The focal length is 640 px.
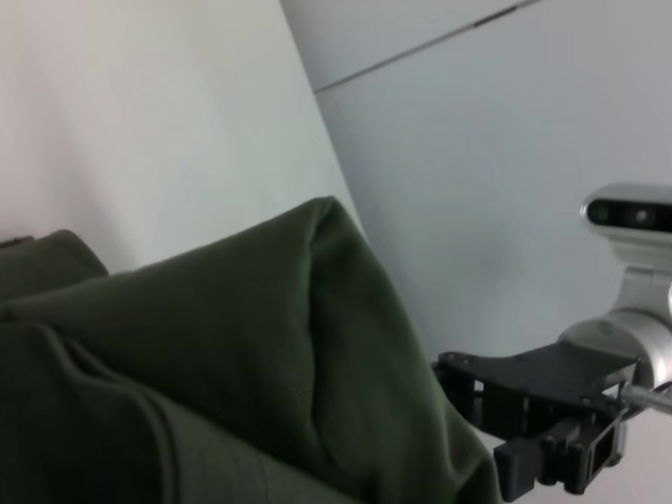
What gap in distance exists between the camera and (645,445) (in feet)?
2.207

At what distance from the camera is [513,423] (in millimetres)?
291

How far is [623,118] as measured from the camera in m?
0.564

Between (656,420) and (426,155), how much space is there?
1.173 feet

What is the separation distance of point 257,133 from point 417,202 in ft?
0.688

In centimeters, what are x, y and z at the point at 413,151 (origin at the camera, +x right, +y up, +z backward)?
(7.5, 9.7, -62.5)

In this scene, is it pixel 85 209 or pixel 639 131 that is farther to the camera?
pixel 639 131

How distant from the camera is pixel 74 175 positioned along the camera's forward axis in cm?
29.7

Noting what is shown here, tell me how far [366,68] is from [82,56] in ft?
1.115

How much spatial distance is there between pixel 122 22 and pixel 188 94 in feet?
0.193

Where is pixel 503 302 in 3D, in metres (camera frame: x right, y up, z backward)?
(0.164, -0.050, -0.638)

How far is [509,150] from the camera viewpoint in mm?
599

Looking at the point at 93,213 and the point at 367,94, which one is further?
the point at 367,94

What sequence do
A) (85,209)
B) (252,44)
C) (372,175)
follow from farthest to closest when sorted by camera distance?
(372,175), (252,44), (85,209)

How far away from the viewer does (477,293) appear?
2.112 feet

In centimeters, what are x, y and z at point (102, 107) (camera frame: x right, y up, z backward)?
(-11.8, 7.3, -32.9)

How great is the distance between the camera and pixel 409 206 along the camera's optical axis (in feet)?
2.104

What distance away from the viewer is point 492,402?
297 millimetres

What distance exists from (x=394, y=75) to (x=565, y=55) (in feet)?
0.491

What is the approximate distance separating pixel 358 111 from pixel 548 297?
0.839 ft

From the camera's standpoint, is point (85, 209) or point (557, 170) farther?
point (557, 170)

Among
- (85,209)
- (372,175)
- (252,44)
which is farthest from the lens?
(372,175)

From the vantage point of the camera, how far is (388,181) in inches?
25.23
